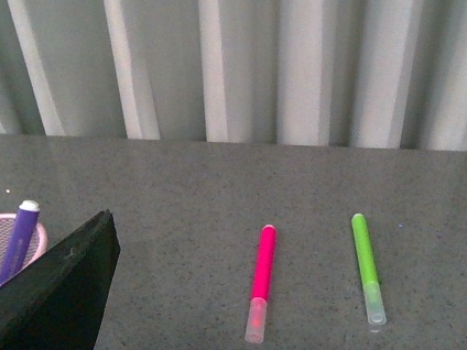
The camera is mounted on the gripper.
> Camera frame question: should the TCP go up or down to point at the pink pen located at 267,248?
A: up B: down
B
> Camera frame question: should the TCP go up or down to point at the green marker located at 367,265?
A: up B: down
B
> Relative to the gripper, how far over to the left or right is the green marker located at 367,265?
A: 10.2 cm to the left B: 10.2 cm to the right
B
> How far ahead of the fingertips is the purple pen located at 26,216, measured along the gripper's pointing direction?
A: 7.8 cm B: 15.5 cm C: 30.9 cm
B
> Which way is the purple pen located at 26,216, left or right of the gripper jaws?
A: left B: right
A
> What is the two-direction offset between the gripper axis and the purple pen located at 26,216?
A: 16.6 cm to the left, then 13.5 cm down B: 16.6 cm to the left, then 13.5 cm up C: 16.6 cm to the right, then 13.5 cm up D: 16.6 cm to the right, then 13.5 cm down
A
